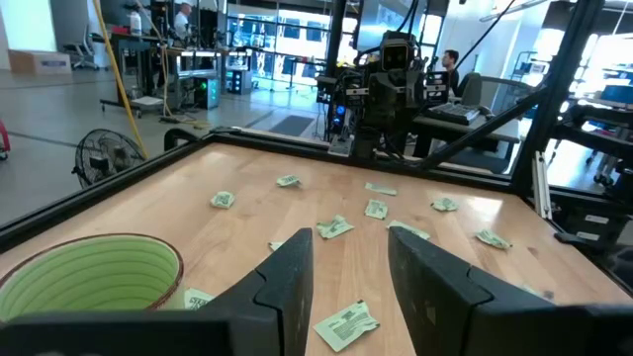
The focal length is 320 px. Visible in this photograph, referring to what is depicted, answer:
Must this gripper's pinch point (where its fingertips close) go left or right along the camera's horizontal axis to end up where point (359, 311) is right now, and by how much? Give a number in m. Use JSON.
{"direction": "right", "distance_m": 0.030}

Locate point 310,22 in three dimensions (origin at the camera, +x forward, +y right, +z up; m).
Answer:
(5.086, -0.140, 2.538)

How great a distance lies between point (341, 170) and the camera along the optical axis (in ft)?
2.334

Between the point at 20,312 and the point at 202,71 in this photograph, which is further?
the point at 202,71

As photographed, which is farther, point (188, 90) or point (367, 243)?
point (188, 90)

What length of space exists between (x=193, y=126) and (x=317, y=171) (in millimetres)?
3807

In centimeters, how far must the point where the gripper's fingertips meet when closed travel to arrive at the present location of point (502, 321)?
6.2

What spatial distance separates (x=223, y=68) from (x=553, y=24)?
490.0 centimetres

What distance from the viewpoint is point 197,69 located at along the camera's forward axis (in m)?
4.990

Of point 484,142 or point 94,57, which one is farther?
point 94,57

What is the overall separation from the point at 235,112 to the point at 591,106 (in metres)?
4.753

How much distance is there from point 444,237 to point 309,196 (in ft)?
0.756

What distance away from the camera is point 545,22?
437.9cm

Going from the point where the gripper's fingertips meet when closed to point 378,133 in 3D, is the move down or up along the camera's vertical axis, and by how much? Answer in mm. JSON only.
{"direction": "up", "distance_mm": 129}

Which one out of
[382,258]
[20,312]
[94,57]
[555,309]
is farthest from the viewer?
[94,57]

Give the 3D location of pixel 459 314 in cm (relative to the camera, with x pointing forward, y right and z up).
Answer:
(6.3, 2.8, -2.6)

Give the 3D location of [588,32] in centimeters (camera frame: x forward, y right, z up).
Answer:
(57.6, 49.0, 27.1)

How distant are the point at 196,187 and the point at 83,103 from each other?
503.1 cm

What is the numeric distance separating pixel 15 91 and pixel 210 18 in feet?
9.436

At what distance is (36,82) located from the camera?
4.989 metres

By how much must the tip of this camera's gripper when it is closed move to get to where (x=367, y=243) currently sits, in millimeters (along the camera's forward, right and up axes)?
(332, 57, -67)

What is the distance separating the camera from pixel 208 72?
16.559 ft

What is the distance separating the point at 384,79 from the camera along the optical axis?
537mm

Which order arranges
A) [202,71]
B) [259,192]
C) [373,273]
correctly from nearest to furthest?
[373,273] < [259,192] < [202,71]

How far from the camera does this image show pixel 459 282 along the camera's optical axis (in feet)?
0.219

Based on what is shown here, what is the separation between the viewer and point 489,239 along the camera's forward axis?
492 mm

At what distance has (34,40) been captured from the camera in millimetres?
5217
